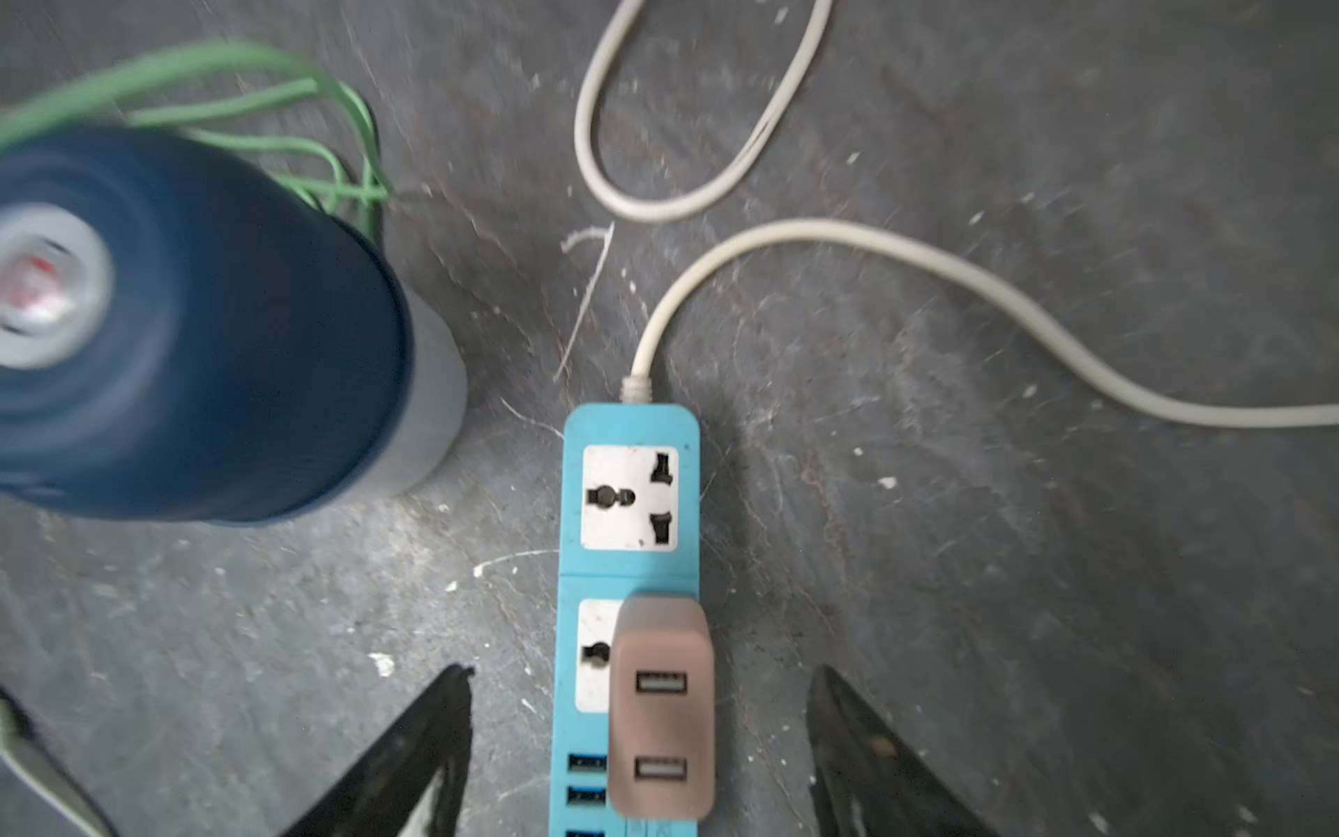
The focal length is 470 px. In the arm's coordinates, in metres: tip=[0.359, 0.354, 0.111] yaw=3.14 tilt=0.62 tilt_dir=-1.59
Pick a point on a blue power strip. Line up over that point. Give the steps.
Blue power strip: pixel (602, 577)
Where the gripper would land: (647, 660)
Error right in the picture ≈ -0.015 m
Error up in the picture ≈ 0.012 m
Picture right, in the arm's axes = (cos(yaw), sin(yaw)) = (cos(3.14), sin(3.14)) = (-1.000, 0.002)
Picture up, in the arm's axes = (-sin(yaw), cos(yaw)) = (-0.002, -1.000)
Move = error right · picture right + error up · picture up = -0.015 · (-1.000, 0.002) + 0.012 · (-0.002, -1.000) = (0.015, -0.012) m
Goal = tip + move = (0.359, 0.354) + (0.015, -0.012) = (0.374, 0.342) m
Length of the move = √(0.015² + (-0.012)²) = 0.019 m
Lined up before moving (within 0.02 m)? 0.019 < 0.02, so yes
